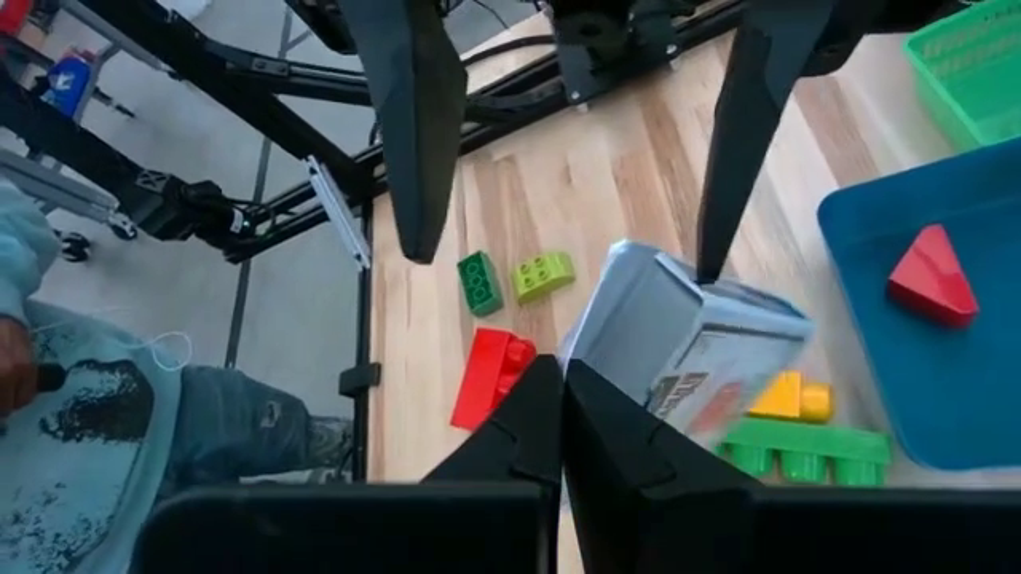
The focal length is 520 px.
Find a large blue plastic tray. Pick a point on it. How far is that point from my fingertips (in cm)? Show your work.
Where the fingertips would meet: at (560, 377), depth: about 10.9 cm
Large blue plastic tray: at (945, 369), depth: about 34.2 cm
Forward = object depth - fingertip depth = 34.2 - 10.9 = 23.3 cm
Right of the fingertips: about 28.0 cm
Down from the fingertips: about 3.5 cm
Distance = sqrt(forward^2 + right^2 + down^2) = sqrt(23.3^2 + 28.0^2 + 3.5^2) = 36.6 cm
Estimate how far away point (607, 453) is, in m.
0.069
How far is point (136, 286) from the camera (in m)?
2.814
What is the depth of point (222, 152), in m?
2.931
